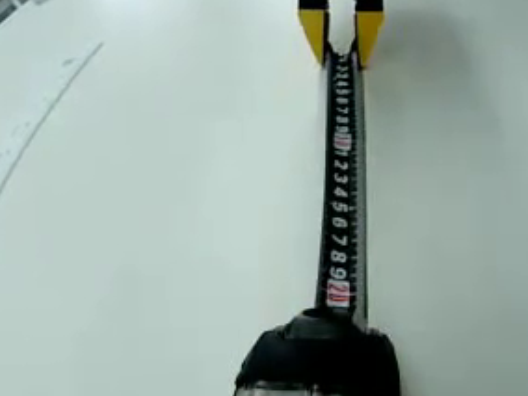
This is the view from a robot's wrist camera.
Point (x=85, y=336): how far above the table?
0.0 centimeters

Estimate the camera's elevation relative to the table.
17.5 centimeters

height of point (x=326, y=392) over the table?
8.7 centimeters

